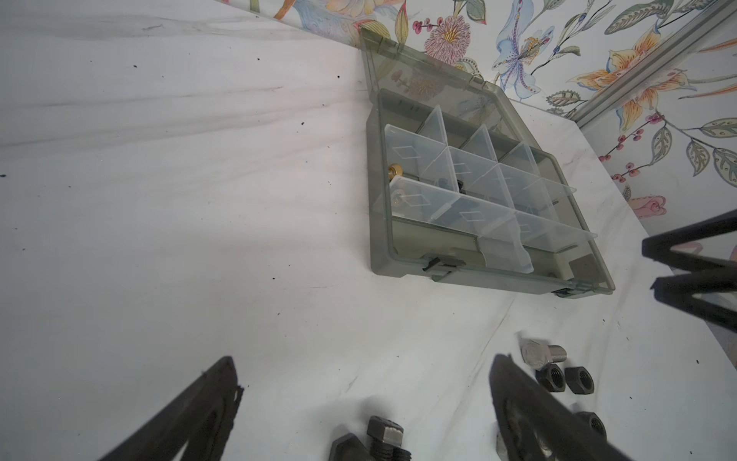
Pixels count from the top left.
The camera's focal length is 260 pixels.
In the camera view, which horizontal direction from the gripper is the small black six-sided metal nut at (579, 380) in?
right
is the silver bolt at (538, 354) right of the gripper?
Yep.
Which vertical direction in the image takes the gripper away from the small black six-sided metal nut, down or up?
up
